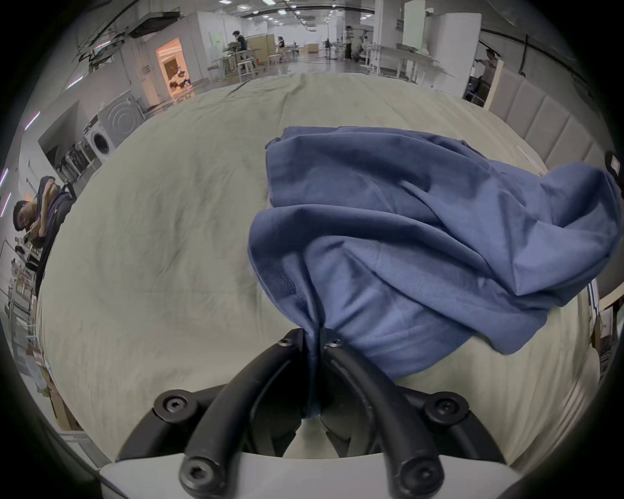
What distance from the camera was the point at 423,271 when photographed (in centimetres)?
10.8

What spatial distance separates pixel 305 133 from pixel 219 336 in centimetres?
22.1

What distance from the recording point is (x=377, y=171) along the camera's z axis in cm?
14.7

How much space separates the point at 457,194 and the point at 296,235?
15.7 cm

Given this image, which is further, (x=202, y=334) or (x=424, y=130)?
(x=424, y=130)

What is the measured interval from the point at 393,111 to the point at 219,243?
1.238 feet

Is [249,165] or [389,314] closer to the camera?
[389,314]

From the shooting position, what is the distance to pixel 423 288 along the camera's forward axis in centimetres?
10.1

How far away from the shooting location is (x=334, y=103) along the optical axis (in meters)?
0.283

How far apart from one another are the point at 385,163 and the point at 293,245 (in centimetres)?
10.6

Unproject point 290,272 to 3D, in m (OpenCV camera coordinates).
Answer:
(-0.014, 0.014, 0.120)

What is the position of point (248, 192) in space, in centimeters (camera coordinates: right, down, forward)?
(-6.0, -5.5, 16.4)

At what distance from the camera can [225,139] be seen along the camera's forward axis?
0.226 metres

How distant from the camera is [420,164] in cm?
14.1

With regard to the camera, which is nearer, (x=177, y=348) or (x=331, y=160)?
(x=177, y=348)

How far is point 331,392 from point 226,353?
6.9 centimetres

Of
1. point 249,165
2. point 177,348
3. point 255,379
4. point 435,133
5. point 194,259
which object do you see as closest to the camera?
point 255,379

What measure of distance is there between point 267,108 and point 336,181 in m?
0.278

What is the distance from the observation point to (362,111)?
0.855 feet

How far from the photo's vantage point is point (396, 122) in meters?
0.242

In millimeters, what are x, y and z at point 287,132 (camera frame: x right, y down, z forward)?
(-32, -149, 202)

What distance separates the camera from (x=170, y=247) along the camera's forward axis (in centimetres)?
13.9

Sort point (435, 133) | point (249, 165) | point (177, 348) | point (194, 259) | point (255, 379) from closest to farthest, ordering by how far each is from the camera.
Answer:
point (255, 379) → point (177, 348) → point (194, 259) → point (249, 165) → point (435, 133)
